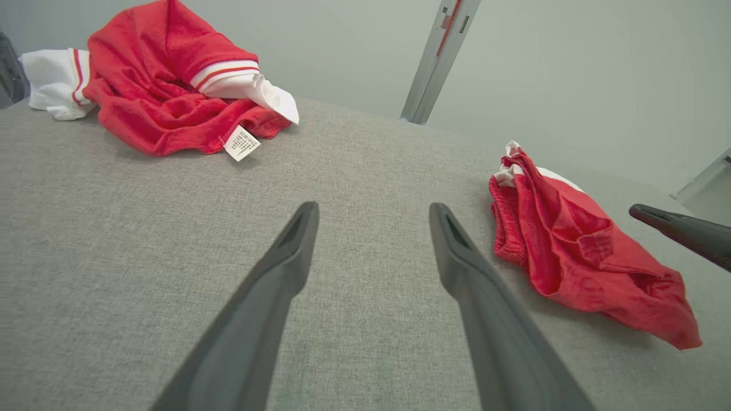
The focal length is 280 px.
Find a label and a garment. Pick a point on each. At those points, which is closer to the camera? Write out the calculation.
Label: pixel (242, 143), depth ~ 24.6 cm
Garment: pixel (592, 270), depth ~ 20.8 cm
Comparison: 20.8 < 24.6
Closer to the camera: garment
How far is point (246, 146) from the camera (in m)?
0.245
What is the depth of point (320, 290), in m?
0.189
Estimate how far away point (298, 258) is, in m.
0.081
